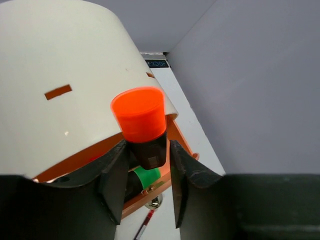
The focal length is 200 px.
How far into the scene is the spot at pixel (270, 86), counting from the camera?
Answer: 20.6 inches
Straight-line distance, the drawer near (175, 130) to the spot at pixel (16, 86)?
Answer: 7.7 inches
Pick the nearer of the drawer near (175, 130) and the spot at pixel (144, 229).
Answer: the drawer near (175, 130)
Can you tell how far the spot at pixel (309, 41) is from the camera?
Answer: 17.6 inches
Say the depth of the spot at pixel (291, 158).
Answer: 20.5 inches
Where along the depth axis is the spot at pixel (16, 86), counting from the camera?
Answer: 6.7 inches
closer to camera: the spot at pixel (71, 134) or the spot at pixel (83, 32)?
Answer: the spot at pixel (71, 134)
